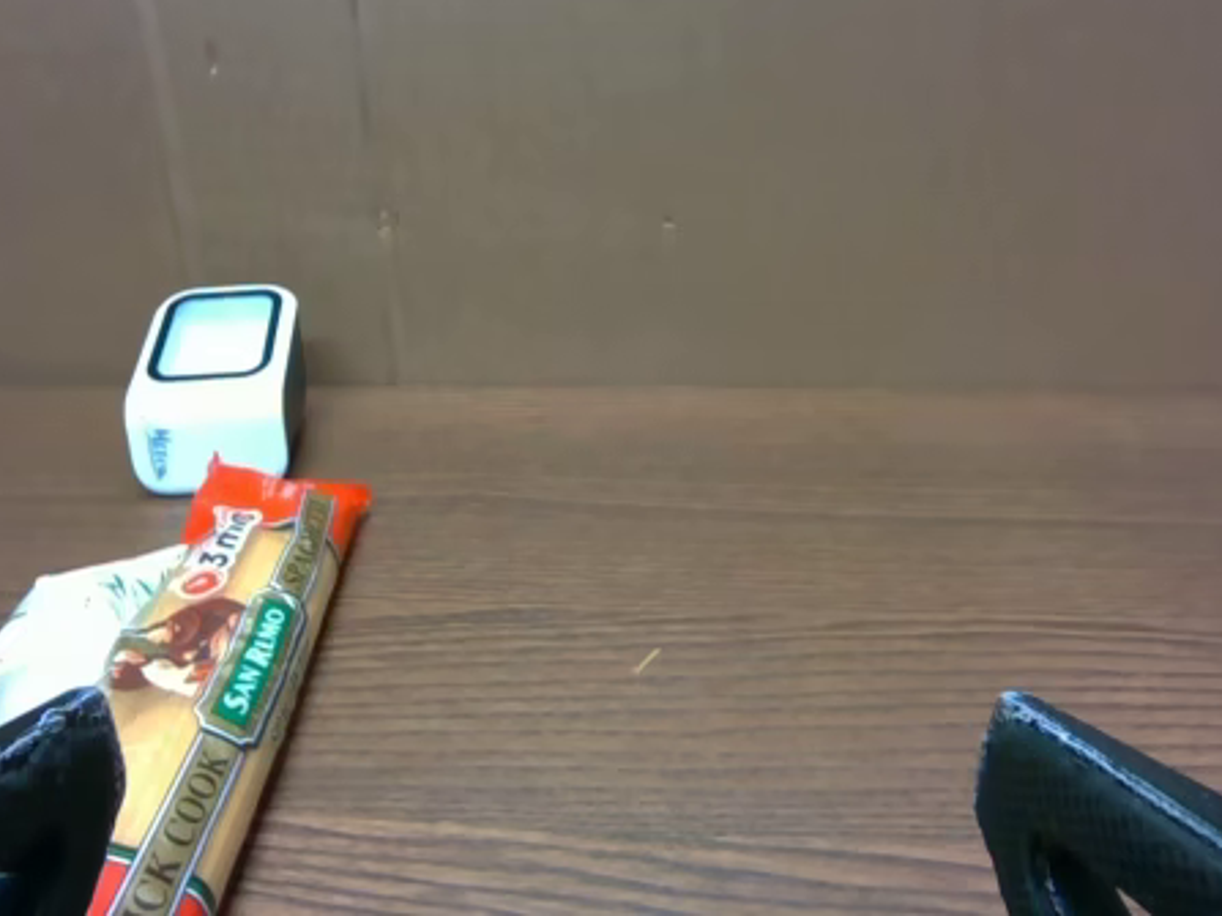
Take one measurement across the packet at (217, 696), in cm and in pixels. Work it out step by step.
Actual size ≈ 7.0 cm
Endpoints: (111, 657), (288, 722)
Size in pixels = √((288 − 111)² + (722 − 657)²) = 189 px
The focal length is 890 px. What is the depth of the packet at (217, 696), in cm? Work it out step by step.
Depth = focal length × actual size / size in pixels = 890 × 7.0 / 189 = 33.0 cm
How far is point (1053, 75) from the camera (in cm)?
53.7
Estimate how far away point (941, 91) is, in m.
0.546
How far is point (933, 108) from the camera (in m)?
0.552
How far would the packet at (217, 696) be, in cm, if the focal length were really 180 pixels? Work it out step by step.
Depth = focal length × actual size / size in pixels = 180 × 7.0 / 189 = 6.7 cm
